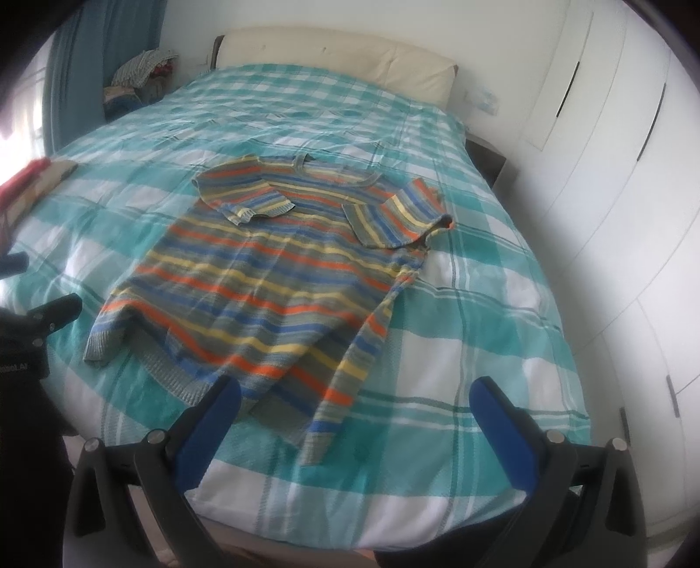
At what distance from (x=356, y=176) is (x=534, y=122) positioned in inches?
72.36

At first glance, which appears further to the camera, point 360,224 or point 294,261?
point 360,224

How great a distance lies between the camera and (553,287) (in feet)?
3.499

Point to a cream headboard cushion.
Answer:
[341, 61]

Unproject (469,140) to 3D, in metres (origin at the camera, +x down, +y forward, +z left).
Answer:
(-0.978, 1.328, -0.708)

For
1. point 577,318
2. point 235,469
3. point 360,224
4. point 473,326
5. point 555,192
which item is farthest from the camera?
point 555,192

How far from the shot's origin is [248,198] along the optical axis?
1.296 feet

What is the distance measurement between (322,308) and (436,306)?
0.149 metres

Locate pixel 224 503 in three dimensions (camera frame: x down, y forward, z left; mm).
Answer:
(171, 158, 109)

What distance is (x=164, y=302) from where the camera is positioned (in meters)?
0.237

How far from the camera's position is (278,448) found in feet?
0.651

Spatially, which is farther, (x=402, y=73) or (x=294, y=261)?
(x=402, y=73)

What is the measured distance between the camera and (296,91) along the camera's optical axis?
3.689ft

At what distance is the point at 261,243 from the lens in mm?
325

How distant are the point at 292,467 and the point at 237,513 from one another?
6.9 centimetres

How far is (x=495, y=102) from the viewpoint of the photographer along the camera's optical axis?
1355 millimetres

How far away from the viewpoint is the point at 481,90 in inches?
51.53

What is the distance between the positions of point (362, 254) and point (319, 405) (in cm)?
21.3
